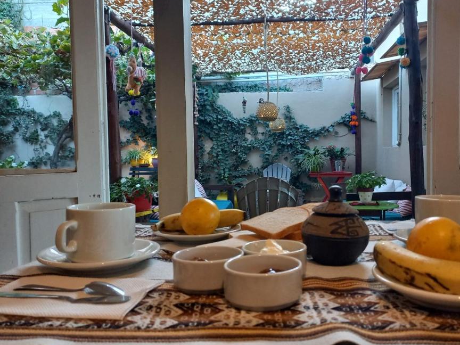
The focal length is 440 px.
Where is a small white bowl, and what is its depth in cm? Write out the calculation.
Position in the image: (263, 284)
Edge pixels: (223, 284), (302, 280)
Span in pixels = √((302 − 223)² + (284 − 280)²) = 79 px
Physical span ≈ 7.9 cm
Distance from the camera = focal length × physical span ÷ span in pixels = 440 × 7.9 ÷ 79 = 44.0 cm
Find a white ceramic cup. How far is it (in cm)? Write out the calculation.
Position in the image: (97, 232)
Edge pixels: (55, 239), (134, 225)
Span in pixels = √((134 − 55)² + (239 − 225)²) = 80 px
Physical span ≈ 10.4 cm
Distance from the camera = focal length × physical span ÷ span in pixels = 440 × 10.4 ÷ 80 = 57.2 cm
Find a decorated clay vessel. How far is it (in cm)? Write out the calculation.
Position in the image: (335, 232)
Edge pixels: (334, 185), (336, 265)
Span in pixels = √((336 − 334)² + (265 − 185)²) = 80 px
Physical span ≈ 10.5 cm
Distance from the camera = focal length × physical span ÷ span in pixels = 440 × 10.5 ÷ 80 = 57.8 cm
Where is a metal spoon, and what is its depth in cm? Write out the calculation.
Position in the image: (87, 288)
Edge pixels: (14, 289), (123, 291)
Span in pixels = √((123 − 14)² + (291 − 289)²) = 109 px
Physical span ≈ 12.3 cm
Distance from the camera = focal length × physical span ÷ span in pixels = 440 × 12.3 ÷ 109 = 49.7 cm
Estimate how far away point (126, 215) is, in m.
0.586
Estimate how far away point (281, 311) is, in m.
0.443
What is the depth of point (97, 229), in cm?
56.4
